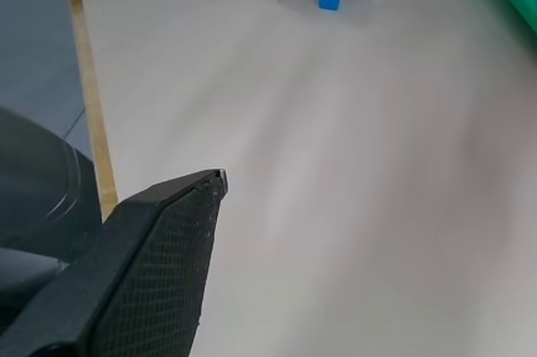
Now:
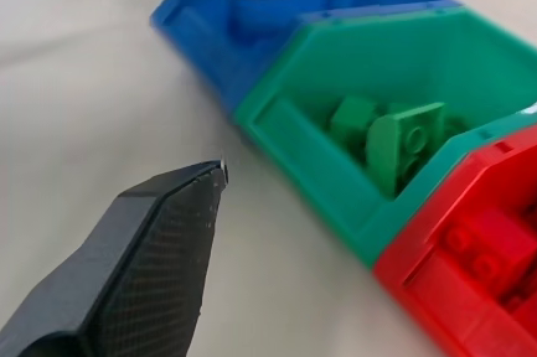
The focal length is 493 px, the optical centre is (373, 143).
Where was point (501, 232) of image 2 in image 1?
out of view
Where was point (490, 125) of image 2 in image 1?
out of view
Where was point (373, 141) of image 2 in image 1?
out of view
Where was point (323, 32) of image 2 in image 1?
out of view
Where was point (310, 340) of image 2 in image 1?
[484, 102]
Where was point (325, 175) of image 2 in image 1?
out of view
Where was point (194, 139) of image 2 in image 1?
out of view
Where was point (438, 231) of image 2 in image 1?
out of view
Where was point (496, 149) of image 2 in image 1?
out of view
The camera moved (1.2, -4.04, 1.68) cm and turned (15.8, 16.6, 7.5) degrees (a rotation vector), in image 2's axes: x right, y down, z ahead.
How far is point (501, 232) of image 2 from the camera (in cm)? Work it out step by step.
In image 1: out of view, so can't triangulate
Depth ≈ 19.7 cm
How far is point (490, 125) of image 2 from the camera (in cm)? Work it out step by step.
In image 1: out of view, so can't triangulate
Depth ≈ 22.4 cm
